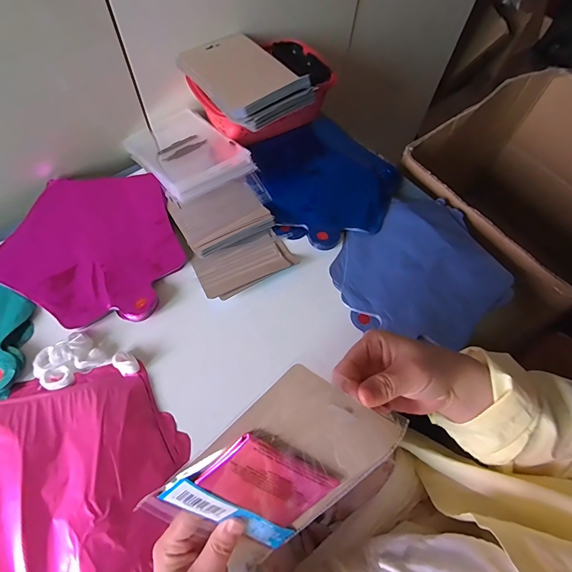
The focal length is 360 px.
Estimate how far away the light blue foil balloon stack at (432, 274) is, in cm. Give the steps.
Edge pixels: (354, 231), (453, 350)
Physical size ≈ 21.4 cm
Size in pixels = √((453 - 354)² + (350 - 231)²) = 155 px
Distance = focal length · physical size / size in pixels = 360 · 21.4 / 155 = 49.7 cm
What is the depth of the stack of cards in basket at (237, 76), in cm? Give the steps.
Edge pixels: (177, 58), (313, 100)
Physical size ≈ 20.5 cm
Size in pixels = √((313 - 177)² + (100 - 58)²) = 142 px
Distance = focal length · physical size / size in pixels = 360 · 20.5 / 142 = 52.0 cm
